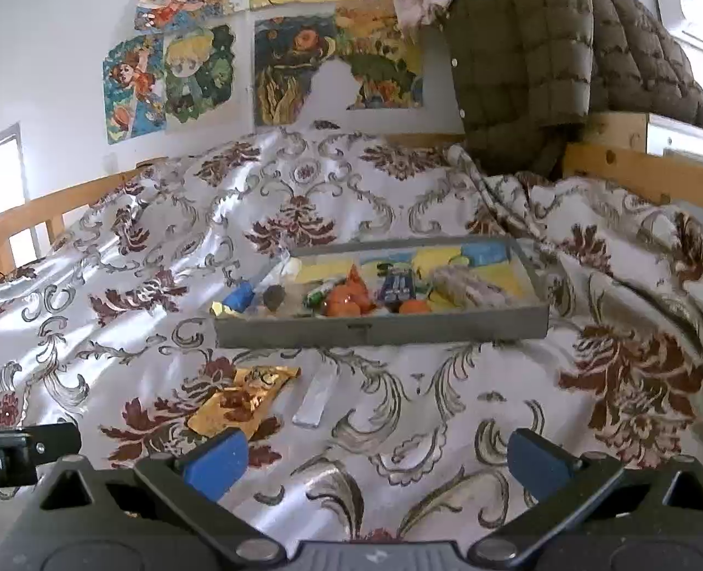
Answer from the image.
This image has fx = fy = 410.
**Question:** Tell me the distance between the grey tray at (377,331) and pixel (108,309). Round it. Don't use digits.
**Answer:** Fifteen inches.

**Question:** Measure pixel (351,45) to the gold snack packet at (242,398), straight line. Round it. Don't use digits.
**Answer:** Forty-five inches.

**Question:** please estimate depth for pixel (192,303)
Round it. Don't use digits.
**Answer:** Twenty-one inches.

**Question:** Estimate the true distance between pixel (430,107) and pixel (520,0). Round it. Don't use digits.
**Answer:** Twenty-one inches.

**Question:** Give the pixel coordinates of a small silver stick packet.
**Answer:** (314,398)

